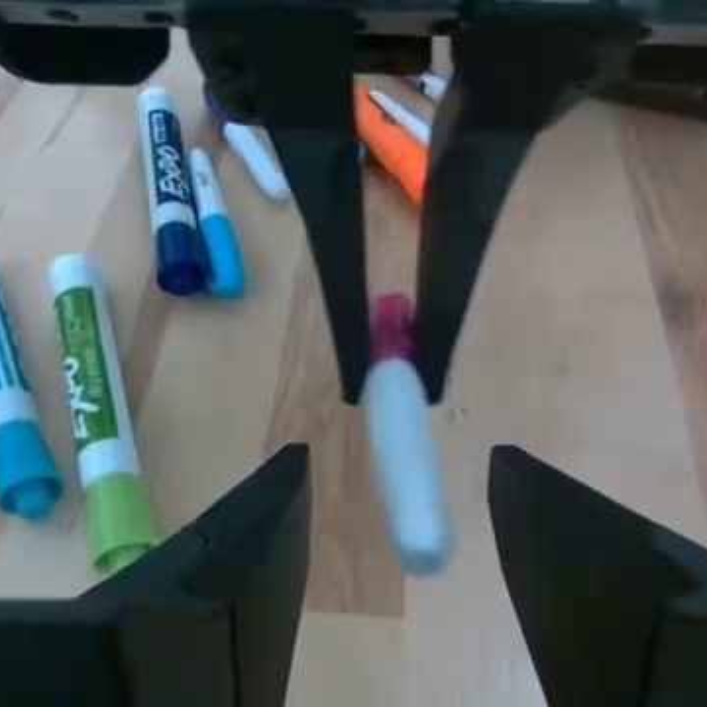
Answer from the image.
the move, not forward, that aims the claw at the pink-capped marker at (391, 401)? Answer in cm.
left 0.1 and up 0.6
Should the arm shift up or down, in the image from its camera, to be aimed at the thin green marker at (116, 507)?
down
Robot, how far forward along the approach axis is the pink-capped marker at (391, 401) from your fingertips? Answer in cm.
1.3
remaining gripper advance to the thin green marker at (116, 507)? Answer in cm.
5.2
